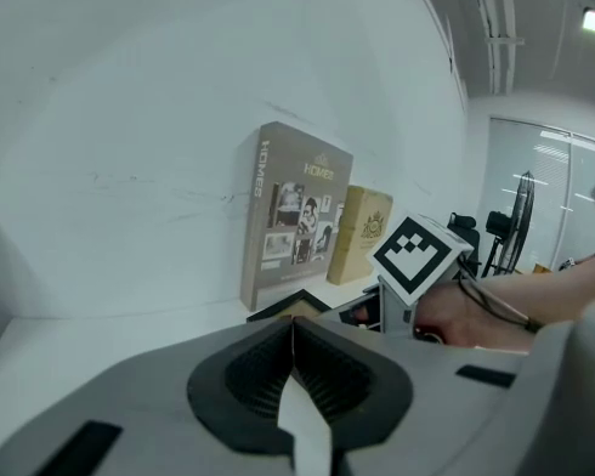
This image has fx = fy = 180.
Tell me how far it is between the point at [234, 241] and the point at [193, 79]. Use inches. roughly 8.6 in
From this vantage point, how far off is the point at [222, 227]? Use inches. roughly 9.4 in
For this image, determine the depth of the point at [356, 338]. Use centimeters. roughly 8.3 cm
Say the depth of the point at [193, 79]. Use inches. roughly 5.9 in
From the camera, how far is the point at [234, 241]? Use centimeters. roughly 25.8 cm
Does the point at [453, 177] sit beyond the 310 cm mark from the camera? no
